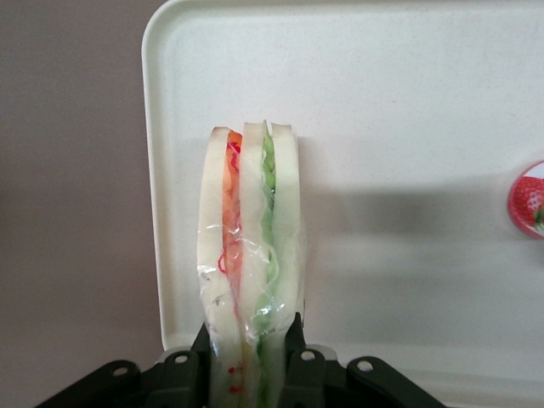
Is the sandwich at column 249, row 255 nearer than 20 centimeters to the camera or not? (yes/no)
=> yes
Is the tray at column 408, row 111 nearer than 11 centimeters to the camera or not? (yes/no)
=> no
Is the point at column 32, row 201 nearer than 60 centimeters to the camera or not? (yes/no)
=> yes
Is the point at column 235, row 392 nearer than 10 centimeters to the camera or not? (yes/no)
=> no
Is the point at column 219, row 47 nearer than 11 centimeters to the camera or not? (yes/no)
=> no
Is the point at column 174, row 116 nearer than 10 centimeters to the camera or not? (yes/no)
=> no
